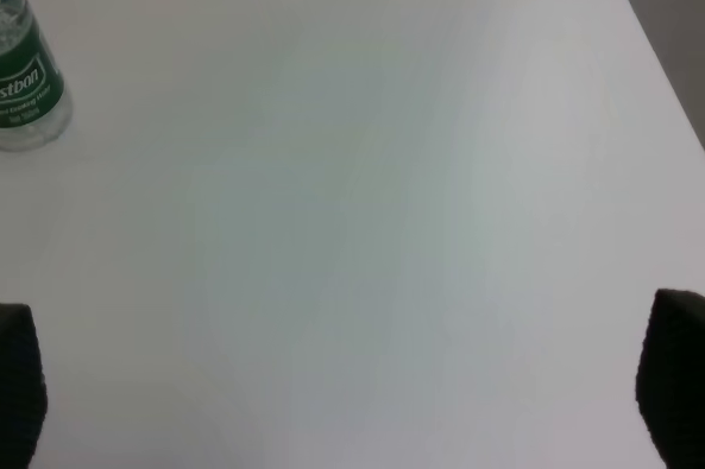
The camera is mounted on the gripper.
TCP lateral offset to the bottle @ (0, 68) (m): 0.124 to the left
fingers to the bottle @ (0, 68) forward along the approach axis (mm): 185
